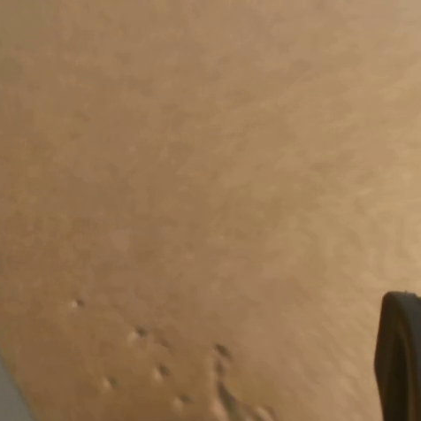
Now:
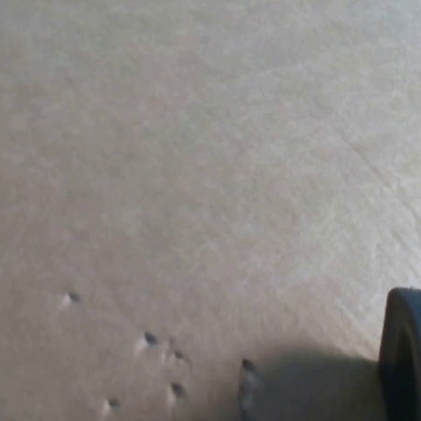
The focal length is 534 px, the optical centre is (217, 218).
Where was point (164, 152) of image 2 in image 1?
[149, 184]
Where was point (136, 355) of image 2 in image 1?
[129, 344]
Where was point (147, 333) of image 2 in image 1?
[137, 328]
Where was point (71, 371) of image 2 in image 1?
[79, 358]
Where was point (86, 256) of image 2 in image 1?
[88, 270]
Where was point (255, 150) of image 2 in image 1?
[227, 176]
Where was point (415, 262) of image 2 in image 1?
[367, 260]
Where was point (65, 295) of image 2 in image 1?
[73, 301]
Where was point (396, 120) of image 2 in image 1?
[354, 140]
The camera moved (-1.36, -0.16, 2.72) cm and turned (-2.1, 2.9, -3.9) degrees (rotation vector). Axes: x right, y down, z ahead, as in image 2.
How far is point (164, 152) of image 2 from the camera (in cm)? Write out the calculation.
Same point in image 1: (149, 184)
Lens distortion: small
Without the rotation = (149, 184) rotated by (2.1, -2.9, 3.9) degrees = (124, 158)
Shift in x = 124 - 164 = -40 px
Pixels from centre = 124 - 217 = -93 px
Depth = (focal length × move right - pixels from centre × move ahead) / shift = (534 × (-1.36) - (-93) × 2.72) / (-40) = (-726.24 - (-252.96)) / (-40) = -473.28 / (-40) = 11.8 cm
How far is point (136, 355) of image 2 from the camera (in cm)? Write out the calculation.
Same point in image 1: (129, 344)
Lens distortion: small
Without the rotation = (129, 344) rotated by (2.1, -2.9, 3.9) degrees = (94, 317)
Shift in x = 94 - 136 = -42 px
Pixels from centre = 94 - 217 = -123 px
Depth = (focal length × move right - pixels from centre × move ahead) / shift = (534 × (-1.36) - (-123) × 2.72) / (-42) = (-726.24 - (-334.56)) / (-42) = -391.68 / (-42) = 9.3 cm
